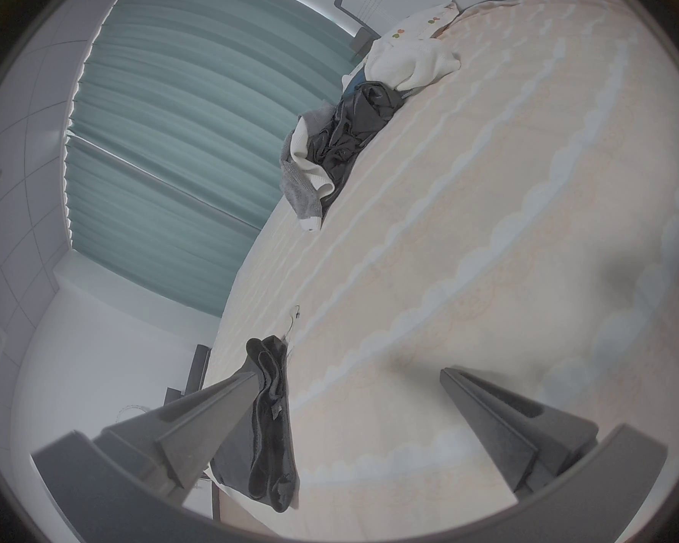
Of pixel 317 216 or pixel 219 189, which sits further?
pixel 219 189

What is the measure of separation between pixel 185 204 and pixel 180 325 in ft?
5.105

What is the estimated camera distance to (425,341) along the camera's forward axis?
106 mm

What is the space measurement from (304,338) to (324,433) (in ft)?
0.361

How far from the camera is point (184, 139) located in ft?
3.678

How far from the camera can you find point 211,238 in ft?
5.764

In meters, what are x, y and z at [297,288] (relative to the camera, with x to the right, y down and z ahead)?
(-0.065, 0.026, 0.304)

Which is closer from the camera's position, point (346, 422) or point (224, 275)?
point (346, 422)

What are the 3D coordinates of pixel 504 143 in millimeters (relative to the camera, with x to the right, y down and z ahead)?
(123, -98, 105)

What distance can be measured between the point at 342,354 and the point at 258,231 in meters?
1.854

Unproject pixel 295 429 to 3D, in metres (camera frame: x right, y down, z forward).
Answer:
(-0.046, 0.159, 0.163)

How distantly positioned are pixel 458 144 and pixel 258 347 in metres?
0.322

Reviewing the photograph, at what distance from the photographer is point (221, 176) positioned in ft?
4.579

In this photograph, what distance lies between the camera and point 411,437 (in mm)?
83

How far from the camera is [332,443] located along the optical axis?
4.77 inches

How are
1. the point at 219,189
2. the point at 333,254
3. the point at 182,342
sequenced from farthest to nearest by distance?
the point at 182,342 → the point at 219,189 → the point at 333,254

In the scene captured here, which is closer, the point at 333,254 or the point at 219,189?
the point at 333,254

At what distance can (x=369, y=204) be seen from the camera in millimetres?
230

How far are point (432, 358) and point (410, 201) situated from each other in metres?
0.135

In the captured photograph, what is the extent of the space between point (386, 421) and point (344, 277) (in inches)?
5.45

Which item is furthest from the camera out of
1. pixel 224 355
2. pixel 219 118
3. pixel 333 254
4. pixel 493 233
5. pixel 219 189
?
pixel 219 189

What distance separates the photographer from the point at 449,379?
7.7cm

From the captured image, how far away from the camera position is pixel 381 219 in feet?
0.647
